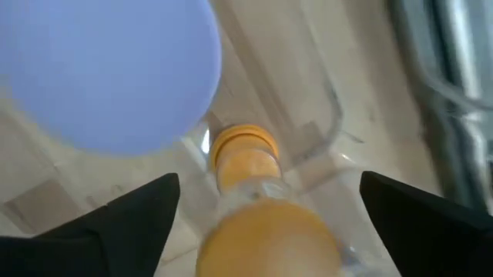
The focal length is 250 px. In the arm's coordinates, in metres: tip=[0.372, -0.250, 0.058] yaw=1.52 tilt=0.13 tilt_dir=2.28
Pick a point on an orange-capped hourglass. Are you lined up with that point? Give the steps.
Orange-capped hourglass: at (250, 193)
Where the gripper would land: (275, 180)
Gap right in the image ≈ -0.013 m
Gap up in the image ≈ 0.008 m (measured in the arm's xy plane; from this camera angle, the point appears below the landing spot)
Image right, in the arm's axes = (cos(yaw), sin(yaw)) = (cos(1.52), sin(1.52)) = (0.051, 0.999)
Image up, in the arm's axes = (-sin(yaw), cos(yaw)) = (-0.999, 0.051)
Move = gap right * image right + gap up * image up = -0.013 * (0.051, 0.999) + 0.008 * (-0.999, 0.051) = (-0.009, -0.013) m
Target = tip + move = (0.372, -0.250) + (-0.009, -0.013) = (0.363, -0.263) m
Length of the move = sqrt((-0.009)^2 + (-0.013)^2) = 0.016 m
Lined up (within 0.02 m)? 0.016 < 0.02, so yes
